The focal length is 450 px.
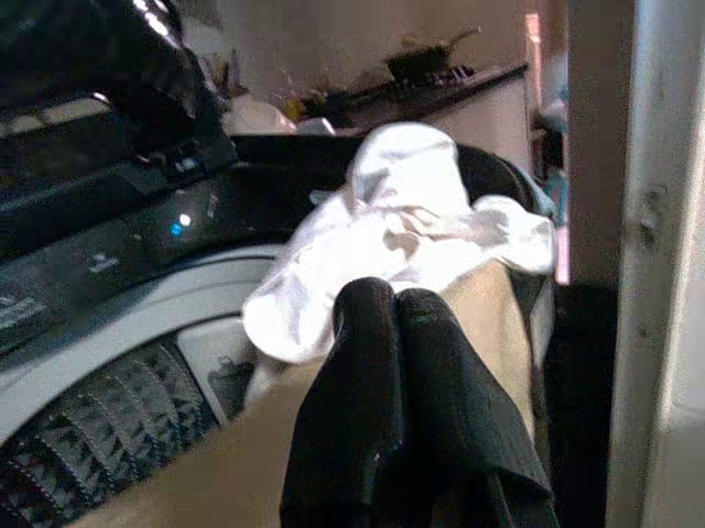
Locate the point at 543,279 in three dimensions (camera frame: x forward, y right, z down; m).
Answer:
(0.293, 0.125, 0.009)

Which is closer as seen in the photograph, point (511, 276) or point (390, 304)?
point (390, 304)

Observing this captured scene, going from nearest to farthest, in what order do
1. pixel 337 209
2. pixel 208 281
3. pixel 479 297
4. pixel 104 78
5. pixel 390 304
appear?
pixel 390 304
pixel 479 297
pixel 337 209
pixel 104 78
pixel 208 281

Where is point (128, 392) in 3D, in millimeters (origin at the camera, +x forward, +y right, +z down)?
(574, -290, 161)

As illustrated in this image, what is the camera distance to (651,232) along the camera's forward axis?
1.160 feet

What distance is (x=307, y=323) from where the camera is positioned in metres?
0.279

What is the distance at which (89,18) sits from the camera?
388 millimetres

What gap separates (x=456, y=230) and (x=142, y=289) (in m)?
0.405

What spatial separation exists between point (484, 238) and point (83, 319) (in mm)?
452

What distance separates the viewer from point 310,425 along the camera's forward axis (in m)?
0.065

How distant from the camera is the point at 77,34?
15.08 inches

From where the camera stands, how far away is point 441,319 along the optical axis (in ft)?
0.257

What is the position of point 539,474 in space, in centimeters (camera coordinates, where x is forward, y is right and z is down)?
(5.9, 2.4, 2.7)

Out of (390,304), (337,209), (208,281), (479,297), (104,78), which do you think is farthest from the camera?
(208,281)

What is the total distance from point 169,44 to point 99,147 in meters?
0.127

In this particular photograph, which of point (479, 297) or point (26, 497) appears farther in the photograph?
point (26, 497)

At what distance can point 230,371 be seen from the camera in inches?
26.04

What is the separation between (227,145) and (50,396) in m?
0.347

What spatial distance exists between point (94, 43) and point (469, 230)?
37.2 centimetres

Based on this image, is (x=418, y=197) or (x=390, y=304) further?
(x=418, y=197)

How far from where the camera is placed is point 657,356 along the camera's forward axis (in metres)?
0.402

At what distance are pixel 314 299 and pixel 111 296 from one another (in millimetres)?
315

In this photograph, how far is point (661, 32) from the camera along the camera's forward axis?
0.978 ft
